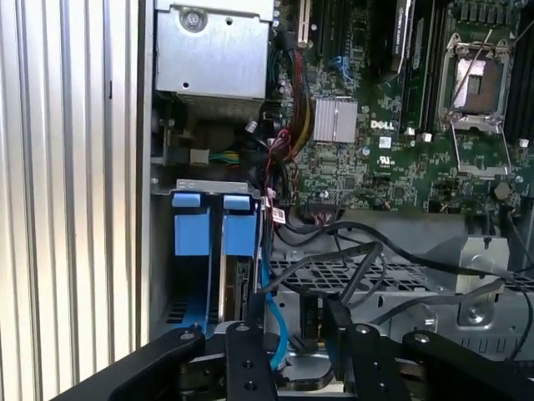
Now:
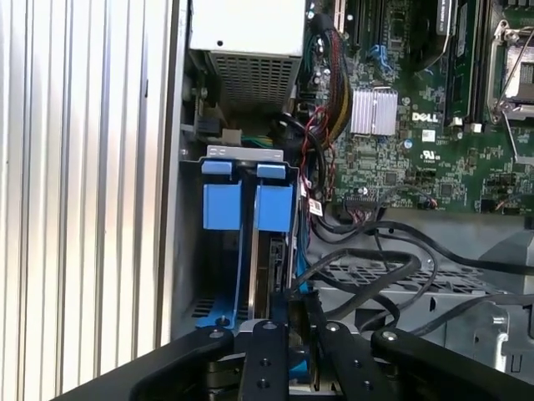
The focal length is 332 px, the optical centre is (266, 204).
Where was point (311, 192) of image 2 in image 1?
[275, 201]
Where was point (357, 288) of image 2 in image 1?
[317, 291]
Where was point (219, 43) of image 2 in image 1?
[185, 85]
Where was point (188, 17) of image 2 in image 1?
[154, 59]
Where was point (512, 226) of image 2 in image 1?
[454, 223]
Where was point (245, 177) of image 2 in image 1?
[213, 203]
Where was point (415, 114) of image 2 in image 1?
[373, 122]
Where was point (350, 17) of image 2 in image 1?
[314, 27]
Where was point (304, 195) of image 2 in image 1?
[268, 205]
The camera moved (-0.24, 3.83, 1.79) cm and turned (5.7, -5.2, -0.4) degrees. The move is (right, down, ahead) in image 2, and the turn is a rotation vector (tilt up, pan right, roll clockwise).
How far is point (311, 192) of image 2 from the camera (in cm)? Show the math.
Same point in image 1: (275, 201)
Lens distortion: small
With the camera's turn undone = (275, 201) rotated by (-5.7, 5.2, 0.4) degrees = (305, 234)
Parallax in y = 234 - 192 = 42 px
Pixels from centre = 234 - 204 = 30 px
Depth = (focal length · move down - pixels from centre · move ahead) / parallax = (332 · 3.83 - 30 · 1.79) / 42 = (1271.56 - 53.7) / 42 = 1217.86 / 42 = 29.0 cm
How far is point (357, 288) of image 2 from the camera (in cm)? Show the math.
Same point in image 1: (317, 291)
Lens distortion: small
With the camera's turn undone = (317, 291) rotated by (-5.7, 5.2, 0.4) degrees = (350, 330)
Parallax in y = 330 - 288 = 42 px
Pixels from centre = 330 - 204 = 126 px
Depth = (focal length · move down - pixels from centre · move ahead) / parallax = (332 · 3.83 - 126 · 1.79) / 42 = (1271.56 - 225.54) / 42 = 1046.02 / 42 = 24.9 cm
